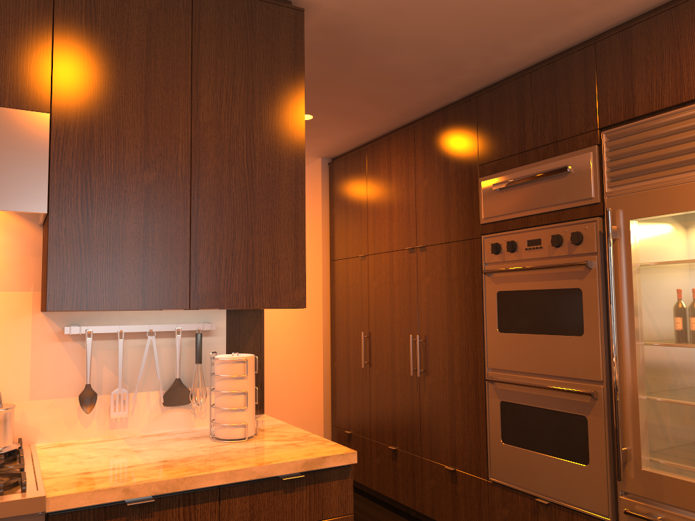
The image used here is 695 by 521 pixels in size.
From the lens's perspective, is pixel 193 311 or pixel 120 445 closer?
pixel 120 445

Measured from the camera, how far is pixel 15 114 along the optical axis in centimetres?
184

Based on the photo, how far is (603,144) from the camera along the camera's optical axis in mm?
2631

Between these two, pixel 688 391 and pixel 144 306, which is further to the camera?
pixel 688 391

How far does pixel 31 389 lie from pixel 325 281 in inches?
115

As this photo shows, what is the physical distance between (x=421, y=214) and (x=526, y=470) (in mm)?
1620

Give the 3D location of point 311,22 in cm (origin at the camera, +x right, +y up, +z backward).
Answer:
(-15, 102, -257)

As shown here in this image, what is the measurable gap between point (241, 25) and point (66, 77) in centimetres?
66

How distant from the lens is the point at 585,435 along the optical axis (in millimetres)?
2669

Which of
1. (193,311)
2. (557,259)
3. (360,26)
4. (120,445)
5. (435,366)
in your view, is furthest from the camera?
(435,366)

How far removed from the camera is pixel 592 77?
2697 mm

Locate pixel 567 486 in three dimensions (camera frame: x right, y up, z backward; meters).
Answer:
(1.00, -1.03, -2.74)

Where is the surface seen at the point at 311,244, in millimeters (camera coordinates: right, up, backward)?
(-303, 133, -5028)

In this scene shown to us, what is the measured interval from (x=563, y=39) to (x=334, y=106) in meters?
1.39

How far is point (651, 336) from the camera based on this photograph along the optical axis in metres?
2.42

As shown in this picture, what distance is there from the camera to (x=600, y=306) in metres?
2.61

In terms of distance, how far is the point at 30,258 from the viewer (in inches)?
83.1

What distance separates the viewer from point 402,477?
3896mm

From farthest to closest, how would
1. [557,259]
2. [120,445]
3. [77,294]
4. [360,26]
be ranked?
[557,259], [360,26], [120,445], [77,294]

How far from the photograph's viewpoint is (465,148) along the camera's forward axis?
11.3 feet

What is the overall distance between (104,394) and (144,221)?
68 cm

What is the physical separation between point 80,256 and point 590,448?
2.21m

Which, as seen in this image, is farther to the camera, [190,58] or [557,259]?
[557,259]
